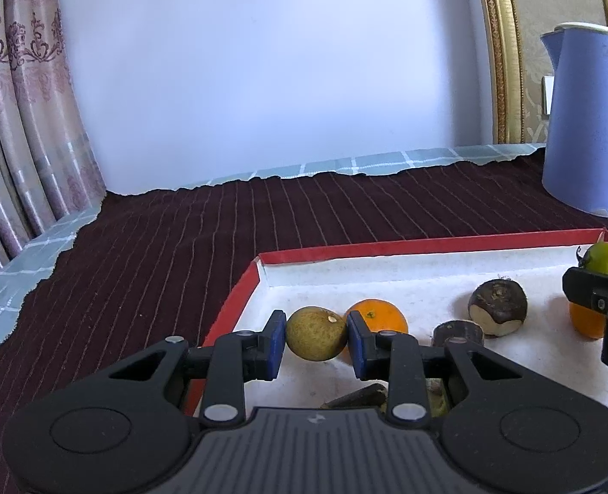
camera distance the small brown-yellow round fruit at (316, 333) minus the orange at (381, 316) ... -4.7 centimeters
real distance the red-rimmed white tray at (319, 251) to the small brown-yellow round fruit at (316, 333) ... 11.9 centimeters
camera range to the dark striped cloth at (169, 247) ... 38.1 centimeters
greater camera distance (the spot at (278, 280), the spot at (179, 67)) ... the spot at (179, 67)
